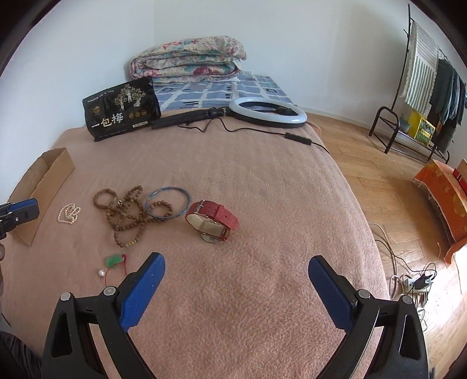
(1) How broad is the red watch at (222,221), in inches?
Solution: Approx. 2.4 inches
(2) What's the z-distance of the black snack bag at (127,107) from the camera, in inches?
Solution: Approx. 15.4 inches
